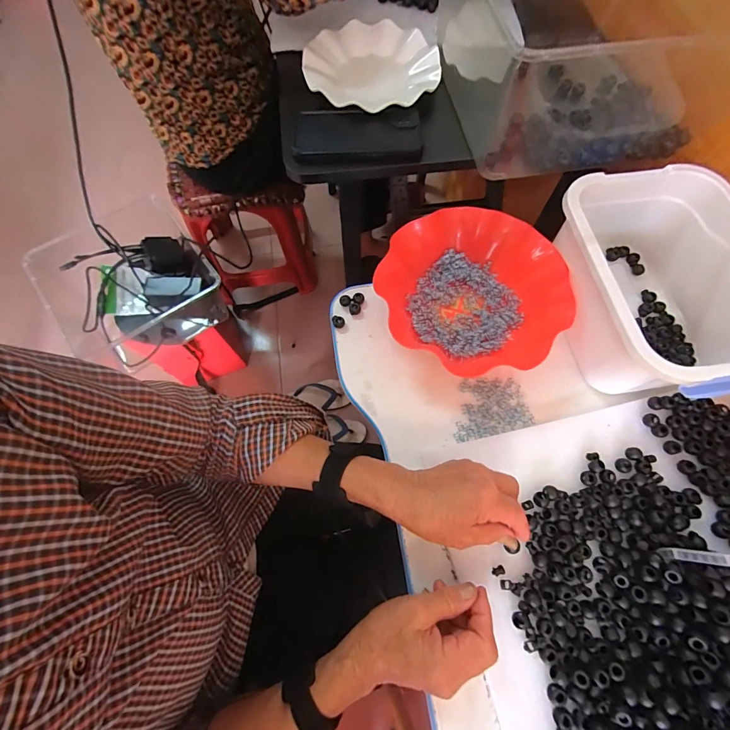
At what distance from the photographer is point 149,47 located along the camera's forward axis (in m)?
0.57

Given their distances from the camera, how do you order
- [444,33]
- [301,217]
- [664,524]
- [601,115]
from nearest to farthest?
[664,524], [601,115], [444,33], [301,217]

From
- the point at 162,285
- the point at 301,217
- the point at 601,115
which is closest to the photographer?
the point at 601,115

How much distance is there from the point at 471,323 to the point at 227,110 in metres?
0.62

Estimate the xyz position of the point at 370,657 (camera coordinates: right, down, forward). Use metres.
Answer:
(0.005, 0.247, 0.301)

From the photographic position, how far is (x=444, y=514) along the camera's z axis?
299 millimetres

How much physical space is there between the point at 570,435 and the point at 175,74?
832mm

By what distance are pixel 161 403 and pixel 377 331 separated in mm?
269

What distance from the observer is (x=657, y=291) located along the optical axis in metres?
0.49

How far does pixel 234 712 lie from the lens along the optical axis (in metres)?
0.32

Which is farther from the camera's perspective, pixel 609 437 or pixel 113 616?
pixel 609 437

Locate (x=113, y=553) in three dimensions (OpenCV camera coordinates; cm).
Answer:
(-17.4, 13.1, 24.8)

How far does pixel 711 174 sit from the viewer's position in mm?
402

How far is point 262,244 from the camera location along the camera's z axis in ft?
4.39

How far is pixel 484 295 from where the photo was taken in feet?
1.59

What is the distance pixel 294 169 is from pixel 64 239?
0.63m

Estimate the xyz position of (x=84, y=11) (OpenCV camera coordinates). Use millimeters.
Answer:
(-431, -543, 547)

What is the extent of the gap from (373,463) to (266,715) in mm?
230

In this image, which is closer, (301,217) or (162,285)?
(162,285)

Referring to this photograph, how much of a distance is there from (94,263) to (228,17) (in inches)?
21.76

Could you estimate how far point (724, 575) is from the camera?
1.033ft

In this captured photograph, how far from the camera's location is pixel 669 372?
1.109 ft

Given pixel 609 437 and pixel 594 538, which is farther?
pixel 609 437
